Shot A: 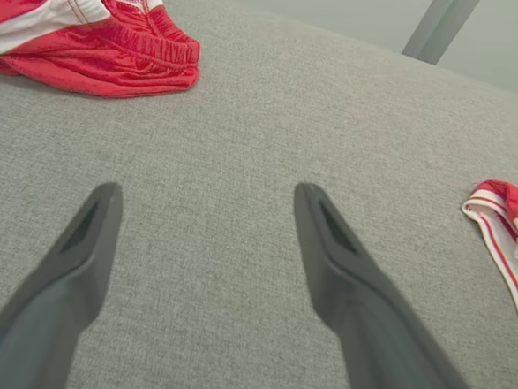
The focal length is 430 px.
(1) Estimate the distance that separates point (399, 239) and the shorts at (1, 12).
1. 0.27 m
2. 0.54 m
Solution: 1. 0.27 m
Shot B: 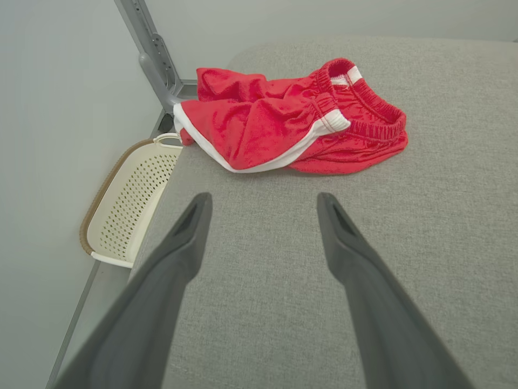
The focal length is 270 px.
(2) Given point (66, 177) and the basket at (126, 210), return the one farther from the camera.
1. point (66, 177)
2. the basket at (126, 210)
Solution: 2. the basket at (126, 210)
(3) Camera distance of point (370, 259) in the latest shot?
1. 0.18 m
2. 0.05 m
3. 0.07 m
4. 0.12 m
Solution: 3. 0.07 m
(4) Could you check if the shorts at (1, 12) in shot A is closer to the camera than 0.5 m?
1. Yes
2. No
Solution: 1. Yes
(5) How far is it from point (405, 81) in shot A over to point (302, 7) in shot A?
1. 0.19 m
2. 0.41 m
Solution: 2. 0.41 m
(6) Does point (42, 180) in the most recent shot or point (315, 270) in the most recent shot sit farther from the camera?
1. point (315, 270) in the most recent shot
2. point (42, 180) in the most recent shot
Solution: 2. point (42, 180) in the most recent shot
